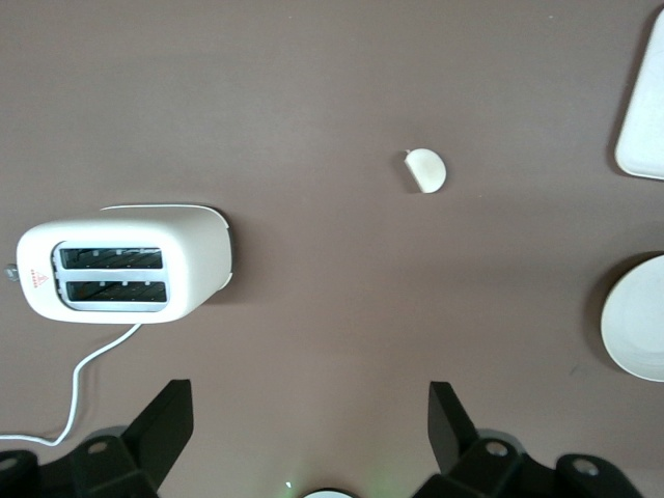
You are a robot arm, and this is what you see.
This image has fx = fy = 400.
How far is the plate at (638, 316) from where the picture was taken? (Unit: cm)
59.8 centimeters
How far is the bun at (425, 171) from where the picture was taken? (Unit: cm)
54.5 centimeters
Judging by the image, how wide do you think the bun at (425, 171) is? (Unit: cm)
4.7 centimeters
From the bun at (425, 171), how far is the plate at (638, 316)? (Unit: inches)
15.6 inches
